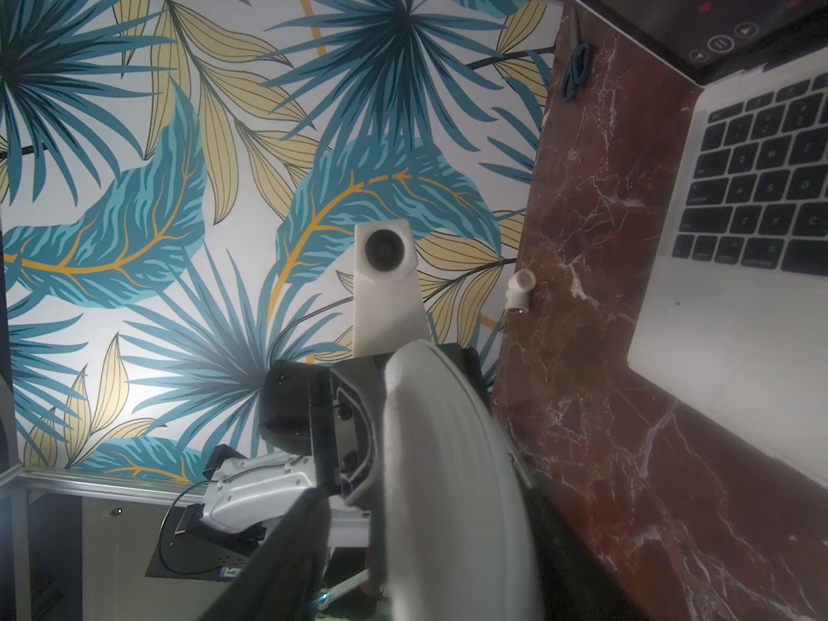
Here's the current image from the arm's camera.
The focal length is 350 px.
The TCP must translate sideways to align with the laptop at (781, 326), by 8.0 inches to the right.
Ignoring sideways offset, the laptop at (781, 326) is ahead of the fingertips along the approach axis by 4.3 inches.
